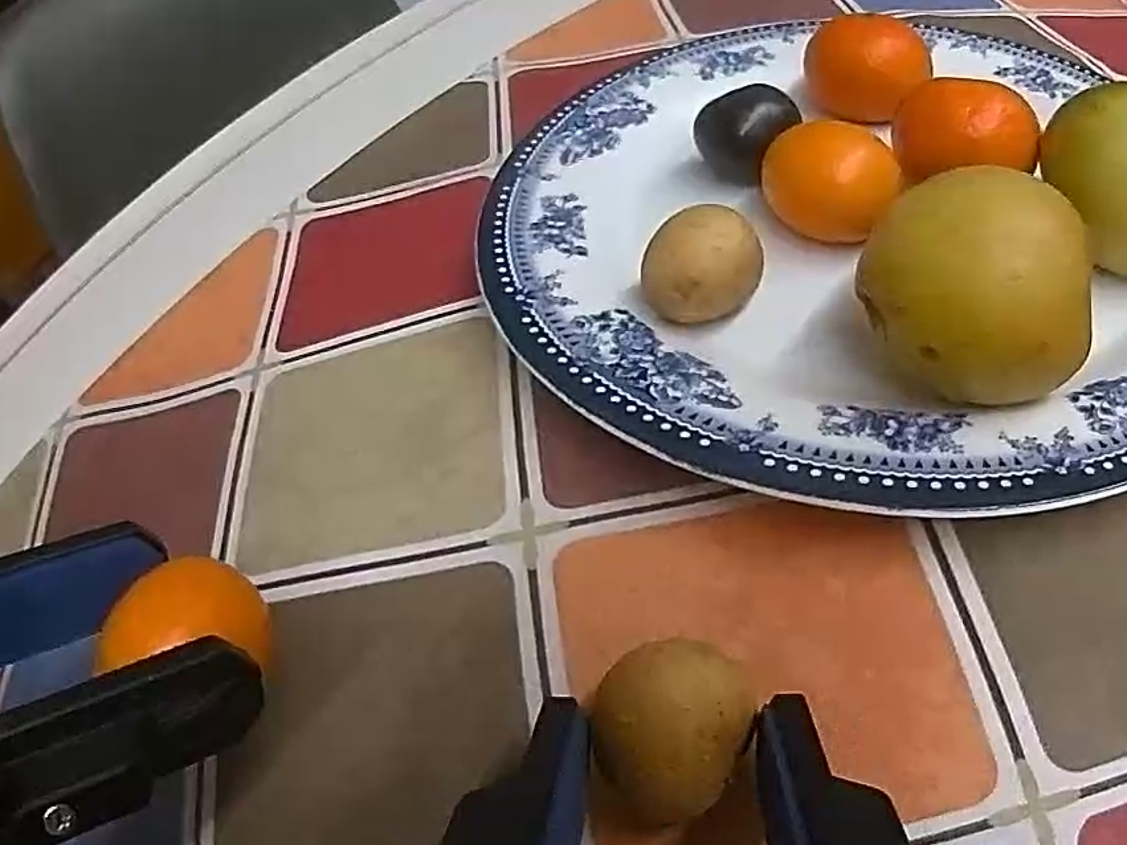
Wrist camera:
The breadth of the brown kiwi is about 2.5 cm.
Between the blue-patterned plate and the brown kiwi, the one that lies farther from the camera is the blue-patterned plate.
